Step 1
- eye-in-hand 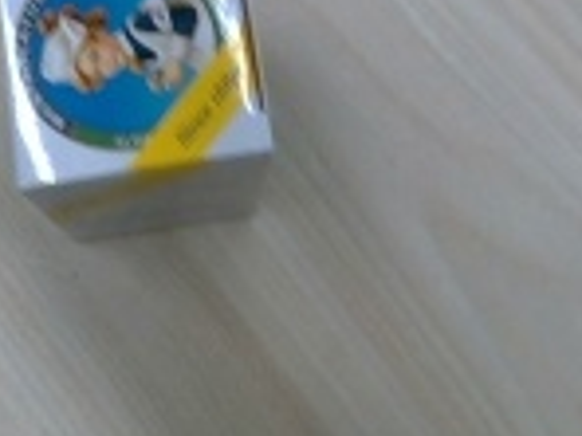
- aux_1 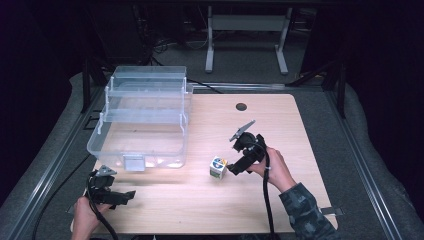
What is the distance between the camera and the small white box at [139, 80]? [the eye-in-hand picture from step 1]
0.146 m.
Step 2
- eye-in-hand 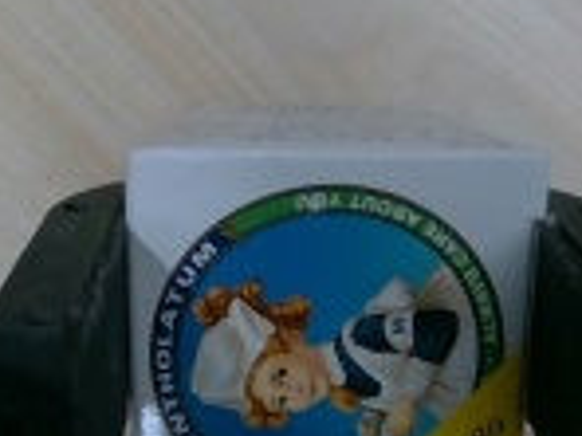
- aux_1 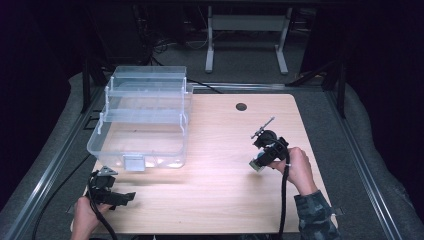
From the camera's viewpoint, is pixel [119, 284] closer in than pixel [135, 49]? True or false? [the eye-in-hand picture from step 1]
false
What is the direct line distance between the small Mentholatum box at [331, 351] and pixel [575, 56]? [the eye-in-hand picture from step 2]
About 0.157 m, straight-line.
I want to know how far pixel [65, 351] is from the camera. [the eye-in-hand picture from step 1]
Estimated at 0.198 m.
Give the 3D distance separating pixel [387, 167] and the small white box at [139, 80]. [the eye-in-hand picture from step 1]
About 0.084 m apart.
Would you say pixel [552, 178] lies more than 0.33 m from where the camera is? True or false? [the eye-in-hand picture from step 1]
false
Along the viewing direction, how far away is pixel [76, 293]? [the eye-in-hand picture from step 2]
It's about 0.071 m away.
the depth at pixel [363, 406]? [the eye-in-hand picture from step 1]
0.202 m.
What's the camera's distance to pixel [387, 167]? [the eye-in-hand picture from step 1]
The depth is 0.213 m.
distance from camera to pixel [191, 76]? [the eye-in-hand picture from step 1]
The camera is 0.146 m from pixel [191, 76].
